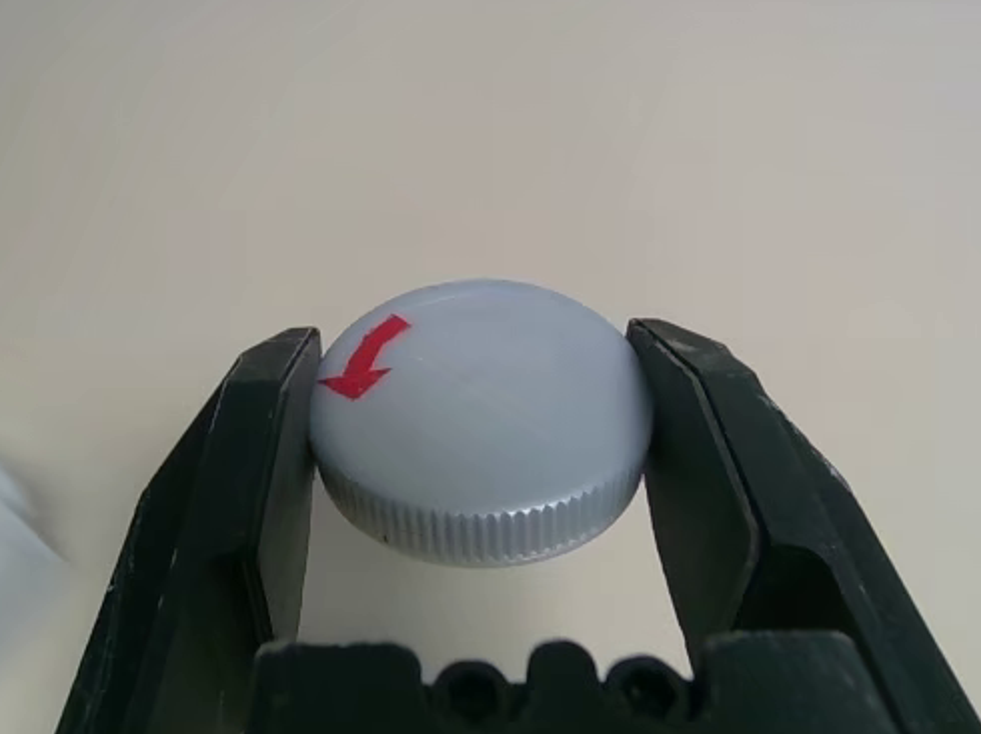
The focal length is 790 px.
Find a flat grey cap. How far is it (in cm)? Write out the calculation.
Pixel: (481, 415)
Edges: (311, 424), (651, 424)
Size in pixels = 651 - 311 = 340 px
Real size ≈ 4.8 cm
Distance = focal length × real size / size in pixels = 790 × 4.8 / 340 = 11.2 cm
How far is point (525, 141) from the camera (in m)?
0.316
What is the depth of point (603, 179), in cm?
29.4
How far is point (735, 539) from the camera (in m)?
0.084
